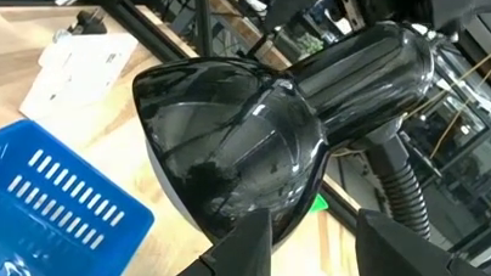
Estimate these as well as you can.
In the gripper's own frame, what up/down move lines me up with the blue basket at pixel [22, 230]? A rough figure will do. Down 9 cm
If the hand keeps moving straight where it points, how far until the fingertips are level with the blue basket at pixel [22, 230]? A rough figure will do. Roughly 14 cm
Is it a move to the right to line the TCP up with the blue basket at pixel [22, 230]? No
